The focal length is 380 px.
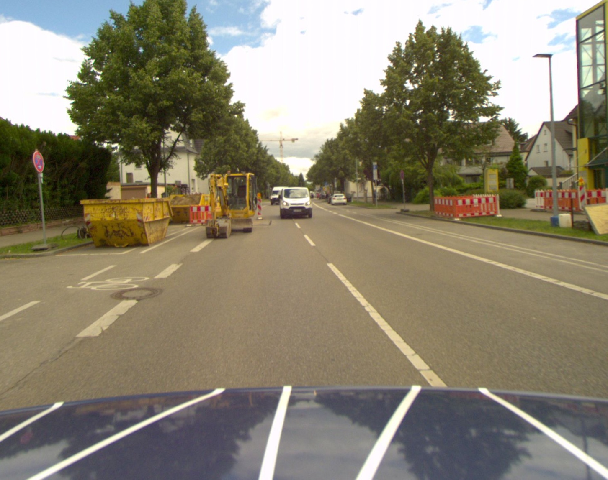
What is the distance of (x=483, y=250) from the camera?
10700 millimetres

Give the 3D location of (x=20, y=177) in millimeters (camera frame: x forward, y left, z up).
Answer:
(15471, 12067, 2681)

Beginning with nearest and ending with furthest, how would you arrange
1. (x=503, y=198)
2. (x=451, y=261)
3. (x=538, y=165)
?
(x=451, y=261), (x=503, y=198), (x=538, y=165)

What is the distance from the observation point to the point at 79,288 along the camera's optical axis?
7120mm

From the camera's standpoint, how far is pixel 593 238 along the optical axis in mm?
11186

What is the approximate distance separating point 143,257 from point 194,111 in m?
11.9

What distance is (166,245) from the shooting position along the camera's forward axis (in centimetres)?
1292

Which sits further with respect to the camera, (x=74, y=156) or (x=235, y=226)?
(x=74, y=156)

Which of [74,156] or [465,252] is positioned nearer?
[465,252]

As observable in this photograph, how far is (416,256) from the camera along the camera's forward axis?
9763 millimetres

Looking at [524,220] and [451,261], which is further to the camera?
[524,220]

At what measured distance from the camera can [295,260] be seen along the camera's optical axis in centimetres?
955

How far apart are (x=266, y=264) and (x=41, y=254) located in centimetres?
647

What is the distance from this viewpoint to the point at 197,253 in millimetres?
10992

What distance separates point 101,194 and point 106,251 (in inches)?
458

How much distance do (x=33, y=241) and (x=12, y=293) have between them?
857 cm

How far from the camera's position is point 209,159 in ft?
149

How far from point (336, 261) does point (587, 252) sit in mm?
6442

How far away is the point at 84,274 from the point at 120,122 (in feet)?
39.0

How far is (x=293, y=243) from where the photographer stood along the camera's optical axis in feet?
41.9

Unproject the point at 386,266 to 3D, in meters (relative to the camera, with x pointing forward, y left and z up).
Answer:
(8.66, -1.79, -0.55)

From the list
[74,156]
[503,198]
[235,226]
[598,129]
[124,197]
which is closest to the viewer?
[235,226]

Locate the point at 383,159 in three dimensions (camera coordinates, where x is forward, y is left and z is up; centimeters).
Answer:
(3619, -753, 781)
